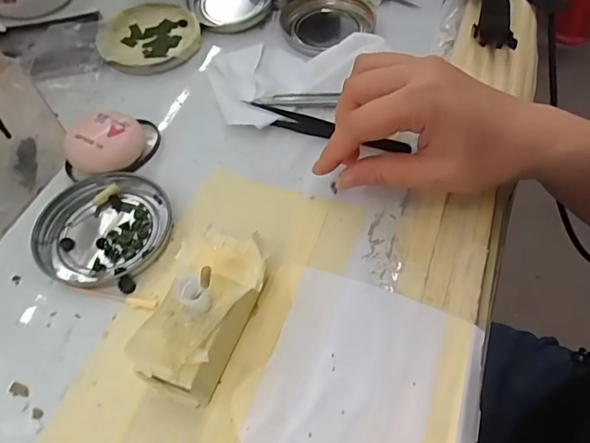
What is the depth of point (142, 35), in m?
0.368
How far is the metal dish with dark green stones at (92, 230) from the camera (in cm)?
28.1
